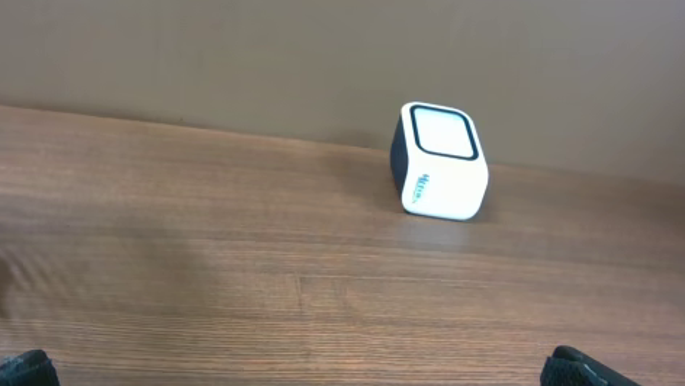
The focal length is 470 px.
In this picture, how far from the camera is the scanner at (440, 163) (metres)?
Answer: 0.496 m
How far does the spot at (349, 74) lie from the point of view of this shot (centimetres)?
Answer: 60.0 cm
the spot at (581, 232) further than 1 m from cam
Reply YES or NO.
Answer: NO
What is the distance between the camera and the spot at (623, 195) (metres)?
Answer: 0.697 m
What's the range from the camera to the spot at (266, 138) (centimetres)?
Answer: 60.5 cm
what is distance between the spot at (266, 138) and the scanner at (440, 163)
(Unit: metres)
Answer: 0.230 m
